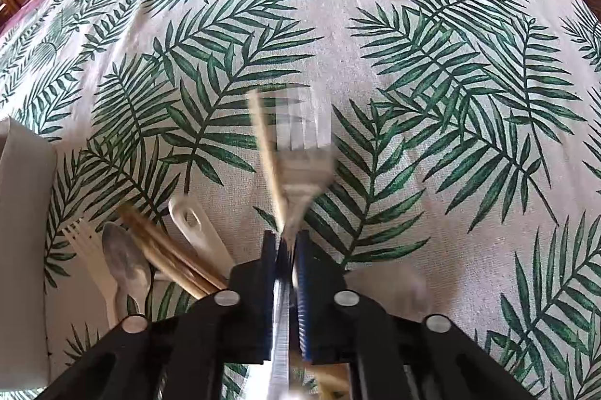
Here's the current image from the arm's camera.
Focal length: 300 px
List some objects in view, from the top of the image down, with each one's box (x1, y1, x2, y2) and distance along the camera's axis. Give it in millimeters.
1. wooden chopstick: [247, 90, 287, 232], 162 mm
2. white plastic utensil: [169, 194, 234, 279], 150 mm
3. wooden chopstick: [118, 204, 227, 292], 154 mm
4. beige plastic fork: [62, 219, 119, 329], 159 mm
5. metal spoon: [102, 222, 151, 314], 146 mm
6. wooden chopstick: [129, 226, 214, 299], 140 mm

